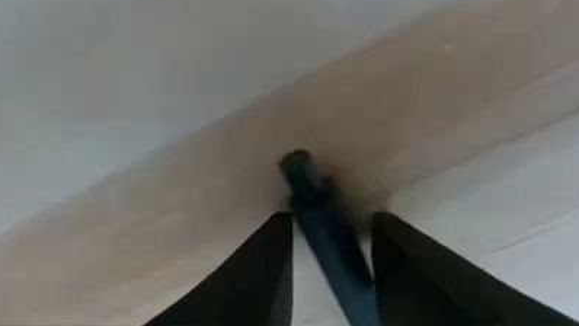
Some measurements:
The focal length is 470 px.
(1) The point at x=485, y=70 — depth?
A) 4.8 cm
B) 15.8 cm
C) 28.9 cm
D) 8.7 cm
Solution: D)
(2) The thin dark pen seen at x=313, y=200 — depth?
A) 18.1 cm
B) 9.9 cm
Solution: B)
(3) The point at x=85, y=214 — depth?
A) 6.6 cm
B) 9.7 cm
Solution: B)
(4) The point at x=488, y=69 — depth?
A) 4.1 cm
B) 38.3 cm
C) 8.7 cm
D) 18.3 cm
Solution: C)
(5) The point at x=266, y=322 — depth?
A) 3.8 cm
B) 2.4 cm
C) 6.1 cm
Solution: C)
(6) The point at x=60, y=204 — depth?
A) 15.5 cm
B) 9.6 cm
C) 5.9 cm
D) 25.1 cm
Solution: B)
